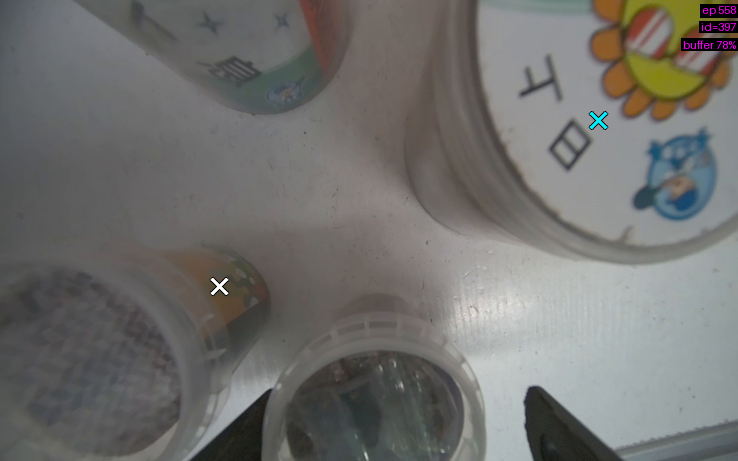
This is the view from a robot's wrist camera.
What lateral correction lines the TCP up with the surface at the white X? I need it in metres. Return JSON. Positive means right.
{"right_m": -0.062}
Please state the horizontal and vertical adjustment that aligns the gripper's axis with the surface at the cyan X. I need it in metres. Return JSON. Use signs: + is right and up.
{"right_m": 0.038, "up_m": 0.086}
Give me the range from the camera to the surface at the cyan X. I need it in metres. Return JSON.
{"estimate_m": 0.048}
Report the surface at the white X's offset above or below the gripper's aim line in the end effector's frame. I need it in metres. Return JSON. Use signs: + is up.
{"up_m": 0.035}
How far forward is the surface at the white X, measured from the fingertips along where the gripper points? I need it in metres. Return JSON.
{"estimate_m": 0.014}
